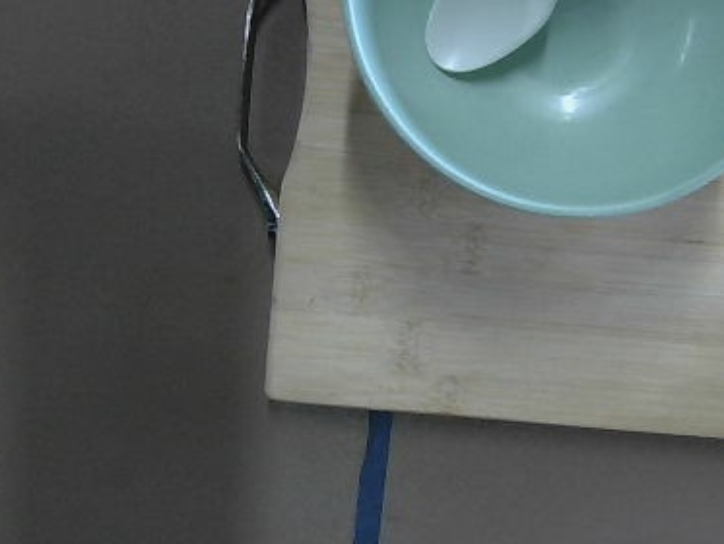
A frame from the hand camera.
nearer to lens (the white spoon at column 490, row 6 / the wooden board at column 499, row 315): the white spoon
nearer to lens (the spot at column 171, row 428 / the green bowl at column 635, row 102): the green bowl at column 635, row 102
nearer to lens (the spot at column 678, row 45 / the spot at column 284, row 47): the spot at column 678, row 45
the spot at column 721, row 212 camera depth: 32.0 cm
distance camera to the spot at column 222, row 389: 34.4 cm
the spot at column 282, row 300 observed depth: 33.0 cm
